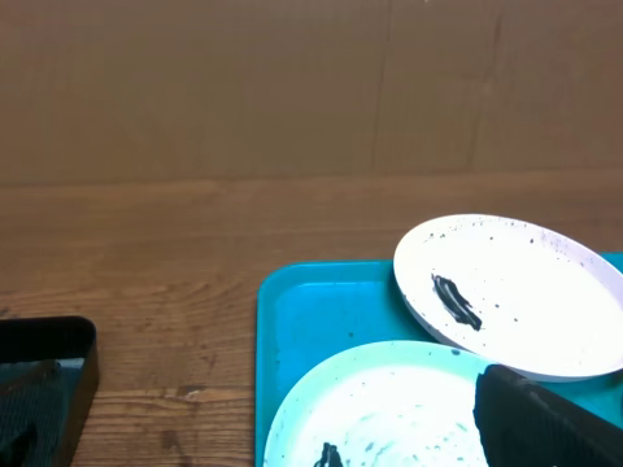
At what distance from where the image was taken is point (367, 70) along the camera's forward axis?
1.833 ft

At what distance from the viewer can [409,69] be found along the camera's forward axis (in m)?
0.564

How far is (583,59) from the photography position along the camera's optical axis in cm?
58.2

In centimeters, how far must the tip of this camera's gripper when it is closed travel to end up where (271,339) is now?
23.9

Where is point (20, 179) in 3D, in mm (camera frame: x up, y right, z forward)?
(79, -426, 576)

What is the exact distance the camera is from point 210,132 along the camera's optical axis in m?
0.576

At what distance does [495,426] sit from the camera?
0.091m

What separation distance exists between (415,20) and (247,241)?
0.347 m

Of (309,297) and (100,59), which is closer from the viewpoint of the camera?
(309,297)

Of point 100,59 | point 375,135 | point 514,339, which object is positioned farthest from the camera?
point 375,135

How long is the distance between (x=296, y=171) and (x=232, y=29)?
208mm

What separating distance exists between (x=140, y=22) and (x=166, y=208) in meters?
0.229

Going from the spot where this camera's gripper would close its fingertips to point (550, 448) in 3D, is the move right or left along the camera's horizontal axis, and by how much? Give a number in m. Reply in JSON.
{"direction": "right", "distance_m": 0.051}

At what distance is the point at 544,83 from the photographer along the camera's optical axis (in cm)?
59.3

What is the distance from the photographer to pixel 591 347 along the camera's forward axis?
323 millimetres

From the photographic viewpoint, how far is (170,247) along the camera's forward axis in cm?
44.8

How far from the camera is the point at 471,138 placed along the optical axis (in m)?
0.622

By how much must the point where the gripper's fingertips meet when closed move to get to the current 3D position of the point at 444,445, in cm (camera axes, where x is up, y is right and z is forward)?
(-9.2, 8.9, 16.3)

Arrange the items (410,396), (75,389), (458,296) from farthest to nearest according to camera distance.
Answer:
(458,296)
(410,396)
(75,389)

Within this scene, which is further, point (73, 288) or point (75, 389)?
point (73, 288)

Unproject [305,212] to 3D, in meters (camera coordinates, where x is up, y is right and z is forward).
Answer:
(0.026, -0.008, 0.527)

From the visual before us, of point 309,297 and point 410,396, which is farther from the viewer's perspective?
point 309,297

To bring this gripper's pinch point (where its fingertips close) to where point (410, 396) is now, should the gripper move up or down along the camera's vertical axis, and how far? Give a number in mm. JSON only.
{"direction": "down", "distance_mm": 74}

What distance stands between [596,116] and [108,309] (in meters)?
0.675

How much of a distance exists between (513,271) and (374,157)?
0.918 feet

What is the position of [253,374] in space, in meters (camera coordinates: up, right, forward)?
(-0.103, -0.043, 0.305)
